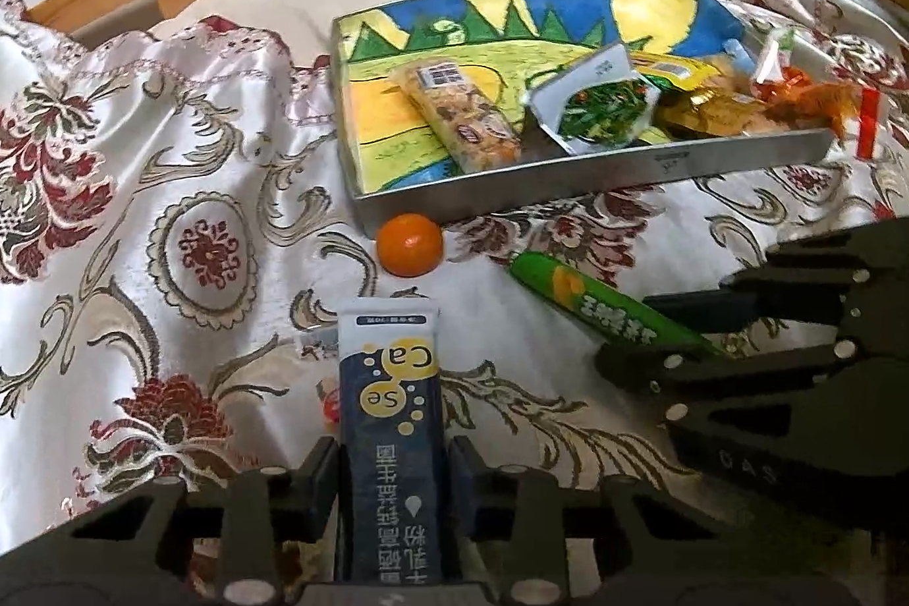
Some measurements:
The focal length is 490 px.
The range from the camera to the orange at [409, 243] is 9 in.
By my estimate, the bedspread at [60, 269] is 10 in from the camera.
The bedspread at [60, 269] and the dark sachet at [390, 402] sit about 9 in from each other.
The image puts the dark sachet at [390, 402] at a depth of 6 in.
